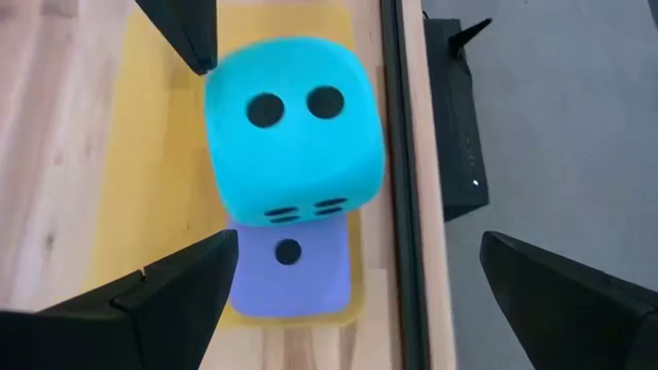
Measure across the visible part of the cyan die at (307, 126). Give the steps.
Real span ≈ 7.7 cm
Opposite edges: (209, 142), (377, 116)
Span in pixels = √((377 − 209)² + (142 − 116)²) = 170 px
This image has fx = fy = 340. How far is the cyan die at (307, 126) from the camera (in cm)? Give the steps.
Distance from the camera = focal length × real span / span in pixels = 340 × 7.7 / 170 = 15.4 cm
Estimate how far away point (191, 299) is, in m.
0.078
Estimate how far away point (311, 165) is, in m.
0.146
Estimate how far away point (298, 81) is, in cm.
15.4
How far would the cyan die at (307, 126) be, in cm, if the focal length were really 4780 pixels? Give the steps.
Distance from the camera = focal length × real span / span in pixels = 4780 × 7.7 / 170 = 216.5 cm
